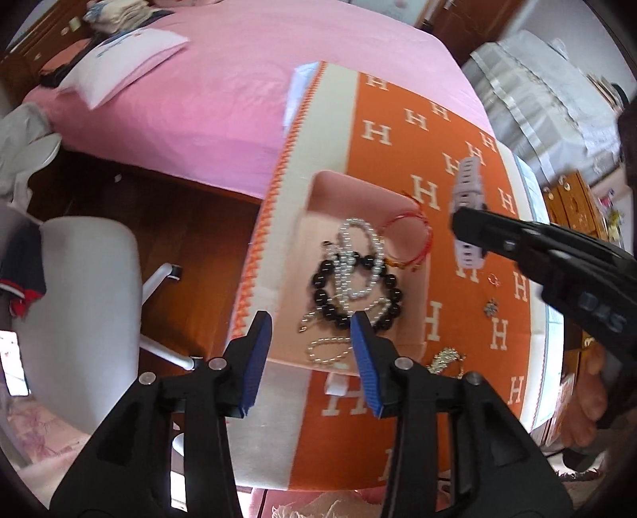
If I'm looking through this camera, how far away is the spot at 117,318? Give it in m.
It's 0.342 meters away.
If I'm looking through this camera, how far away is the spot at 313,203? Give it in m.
It's 0.261 meters away.
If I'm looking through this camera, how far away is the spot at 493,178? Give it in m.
It's 0.385 meters away.
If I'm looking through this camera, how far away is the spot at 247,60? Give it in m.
It's 0.560 meters away.
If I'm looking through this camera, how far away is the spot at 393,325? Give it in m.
It's 0.238 meters away.
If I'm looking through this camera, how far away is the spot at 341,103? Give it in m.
It's 0.349 meters away.
